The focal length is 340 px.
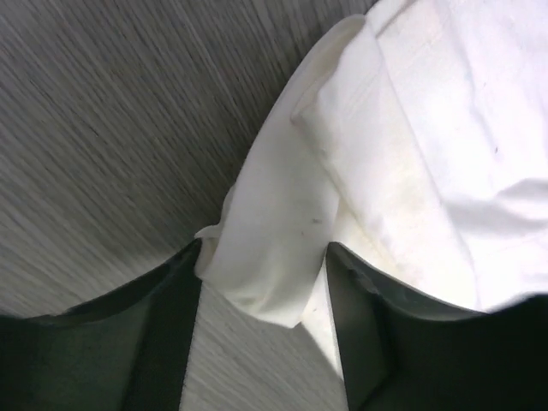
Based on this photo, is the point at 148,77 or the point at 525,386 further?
the point at 148,77

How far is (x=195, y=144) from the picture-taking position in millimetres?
129

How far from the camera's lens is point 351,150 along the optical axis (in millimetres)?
135

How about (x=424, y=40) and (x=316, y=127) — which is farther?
(x=424, y=40)

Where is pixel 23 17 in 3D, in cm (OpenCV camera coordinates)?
(-7.2, -5.4, 9.5)

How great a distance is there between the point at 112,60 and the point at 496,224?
24.2 centimetres

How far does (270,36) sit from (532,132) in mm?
175

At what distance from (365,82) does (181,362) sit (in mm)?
119

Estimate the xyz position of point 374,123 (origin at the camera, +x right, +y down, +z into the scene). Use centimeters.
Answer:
(4.1, -3.4, 13.8)

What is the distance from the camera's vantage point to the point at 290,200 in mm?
134

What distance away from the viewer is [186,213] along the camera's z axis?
140 millimetres

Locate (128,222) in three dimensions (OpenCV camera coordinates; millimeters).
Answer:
(-58, 6, 132)

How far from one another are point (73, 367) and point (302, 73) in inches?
4.46

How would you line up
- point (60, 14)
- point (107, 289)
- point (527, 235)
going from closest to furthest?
1. point (60, 14)
2. point (107, 289)
3. point (527, 235)

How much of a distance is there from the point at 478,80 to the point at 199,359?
20.3 cm

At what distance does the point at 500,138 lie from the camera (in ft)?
0.627

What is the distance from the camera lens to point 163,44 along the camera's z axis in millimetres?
111

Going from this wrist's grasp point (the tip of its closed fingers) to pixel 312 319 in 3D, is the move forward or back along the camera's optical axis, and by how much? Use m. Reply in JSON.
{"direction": "forward", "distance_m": 0.038}

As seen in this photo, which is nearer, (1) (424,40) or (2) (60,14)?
(2) (60,14)

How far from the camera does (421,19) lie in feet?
0.461

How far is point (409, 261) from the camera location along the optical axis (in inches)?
7.06

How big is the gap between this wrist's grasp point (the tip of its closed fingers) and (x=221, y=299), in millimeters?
39

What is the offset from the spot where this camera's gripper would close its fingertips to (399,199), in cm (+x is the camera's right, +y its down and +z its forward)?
(6.3, -2.2, 1.1)

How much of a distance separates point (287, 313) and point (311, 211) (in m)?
0.047

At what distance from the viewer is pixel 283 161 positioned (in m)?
0.129

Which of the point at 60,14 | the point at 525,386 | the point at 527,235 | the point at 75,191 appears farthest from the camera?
the point at 527,235

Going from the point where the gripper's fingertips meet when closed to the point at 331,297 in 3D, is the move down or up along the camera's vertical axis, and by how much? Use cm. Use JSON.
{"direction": "down", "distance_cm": 1.8}
